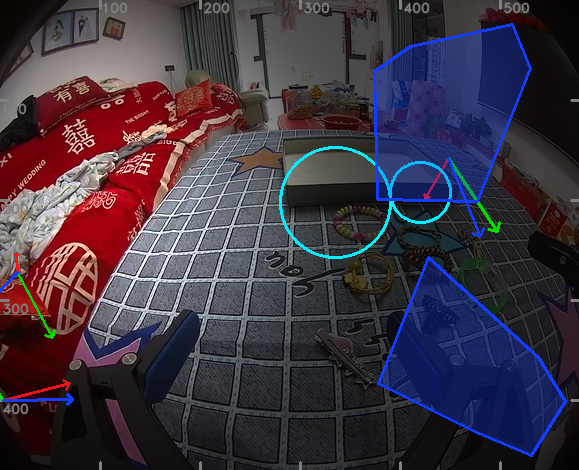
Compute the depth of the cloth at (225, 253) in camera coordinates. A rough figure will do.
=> 25 centimetres
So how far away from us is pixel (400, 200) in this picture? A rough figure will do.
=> 30 centimetres
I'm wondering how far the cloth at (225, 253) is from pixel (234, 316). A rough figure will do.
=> 9 centimetres
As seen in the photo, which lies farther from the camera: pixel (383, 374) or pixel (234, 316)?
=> pixel (234, 316)
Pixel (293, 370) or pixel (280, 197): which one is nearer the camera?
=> pixel (293, 370)
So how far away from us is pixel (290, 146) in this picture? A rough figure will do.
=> 44 centimetres
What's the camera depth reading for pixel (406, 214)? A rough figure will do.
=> 28 centimetres
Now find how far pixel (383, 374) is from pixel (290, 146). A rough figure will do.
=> 44 centimetres
